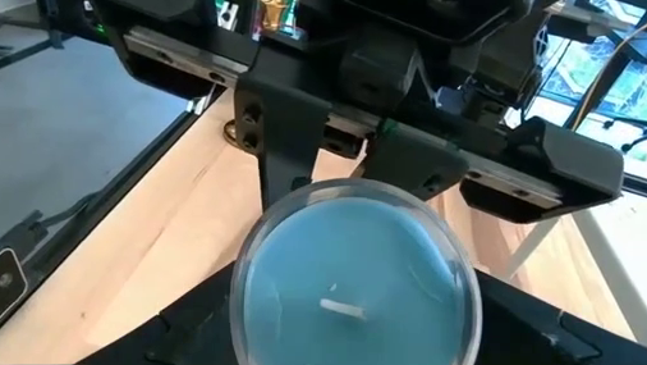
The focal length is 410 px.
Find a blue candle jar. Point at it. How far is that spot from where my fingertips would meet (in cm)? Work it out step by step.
Where the fingertips would meet: pixel (353, 276), depth ≈ 10.9 cm
Blue candle jar: pixel (354, 308), depth ≈ 8.3 cm
Ahead = object depth − fingertip depth = 8.3 − 10.9 = -2.6 cm
Right of the fingertips ≈ -0.2 cm
Down from the fingertips ≈ 0.2 cm
Distance = √(ahead² + right² + down²) = √((-2.6)² + (-0.2)² + 0.2²) = 2.6 cm
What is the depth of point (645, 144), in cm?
315.3
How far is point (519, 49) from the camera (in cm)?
48.7
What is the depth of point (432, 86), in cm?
13.7
